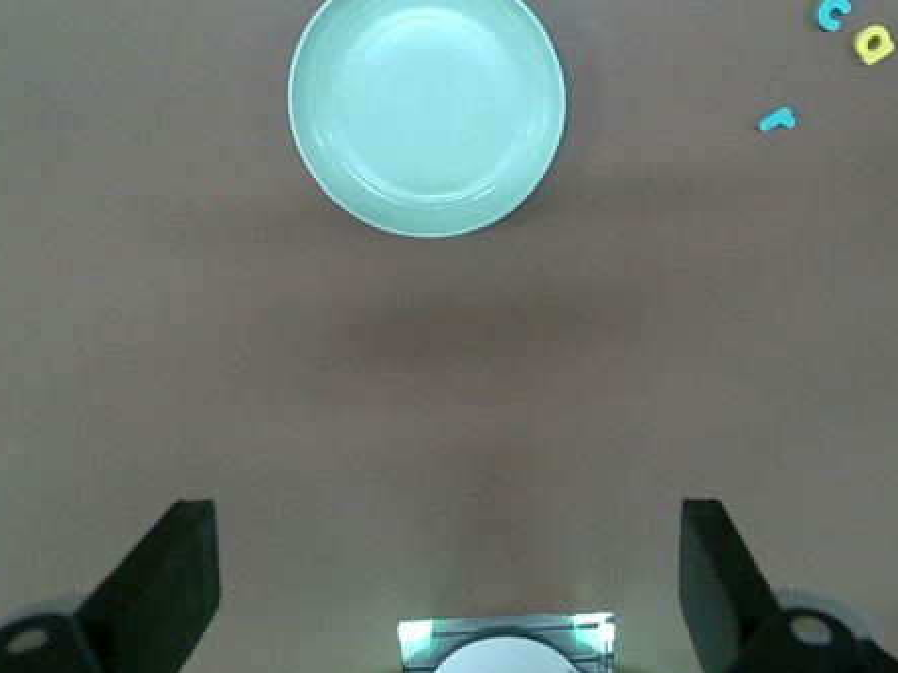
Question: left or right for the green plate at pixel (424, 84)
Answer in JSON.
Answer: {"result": "left"}

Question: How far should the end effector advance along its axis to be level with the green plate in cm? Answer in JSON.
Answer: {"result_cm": 42.9}

